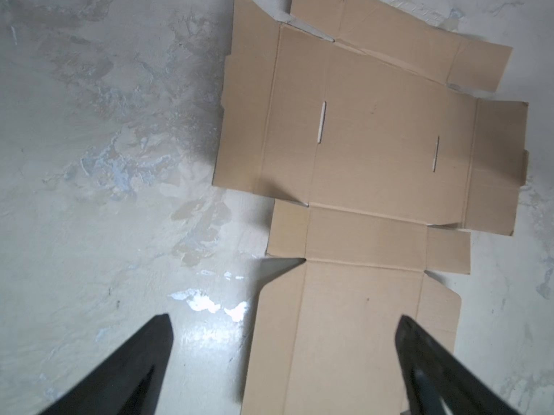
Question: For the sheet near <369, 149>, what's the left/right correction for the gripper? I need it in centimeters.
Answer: 9.5 right

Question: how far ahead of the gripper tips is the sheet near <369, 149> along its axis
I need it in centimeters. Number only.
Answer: 18.4

